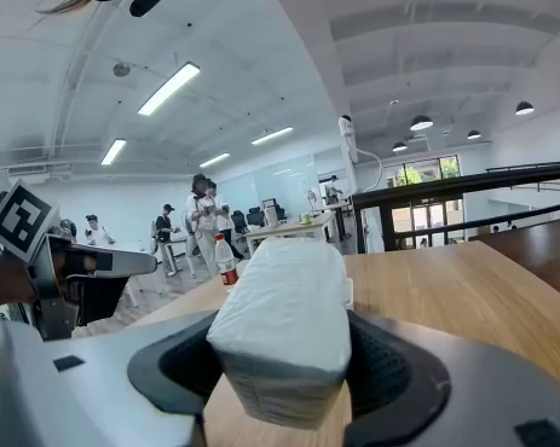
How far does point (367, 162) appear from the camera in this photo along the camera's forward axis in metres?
5.402

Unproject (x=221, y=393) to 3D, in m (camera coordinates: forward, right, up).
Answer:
(0.237, -0.101, -0.288)

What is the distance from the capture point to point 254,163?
227.15 inches

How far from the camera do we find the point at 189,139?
15.998ft

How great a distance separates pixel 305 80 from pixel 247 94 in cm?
130.0

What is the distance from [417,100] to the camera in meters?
3.631

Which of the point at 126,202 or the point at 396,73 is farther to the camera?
the point at 126,202

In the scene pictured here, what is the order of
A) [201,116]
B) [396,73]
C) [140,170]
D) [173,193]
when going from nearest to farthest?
[396,73] < [201,116] < [140,170] < [173,193]

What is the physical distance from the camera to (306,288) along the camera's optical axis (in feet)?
0.257

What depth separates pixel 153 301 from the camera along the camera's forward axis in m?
2.440

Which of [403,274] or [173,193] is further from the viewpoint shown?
[173,193]

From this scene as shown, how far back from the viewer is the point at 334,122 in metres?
4.674

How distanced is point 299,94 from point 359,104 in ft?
5.306

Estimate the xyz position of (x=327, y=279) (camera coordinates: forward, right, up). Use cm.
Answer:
(8.2, 2.2, -2.6)

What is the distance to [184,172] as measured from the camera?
576.2 cm

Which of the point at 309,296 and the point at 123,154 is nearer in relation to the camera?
the point at 309,296

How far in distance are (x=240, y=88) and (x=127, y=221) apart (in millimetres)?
4404

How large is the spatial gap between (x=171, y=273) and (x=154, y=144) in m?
3.696

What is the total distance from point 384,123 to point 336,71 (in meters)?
4.801

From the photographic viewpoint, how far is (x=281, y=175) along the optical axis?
5.509 m

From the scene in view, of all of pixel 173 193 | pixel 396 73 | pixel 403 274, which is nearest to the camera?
pixel 403 274

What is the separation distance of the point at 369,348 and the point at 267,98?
481.6 centimetres

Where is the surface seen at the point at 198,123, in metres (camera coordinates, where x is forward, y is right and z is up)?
(4.266, -2.122, 2.609)
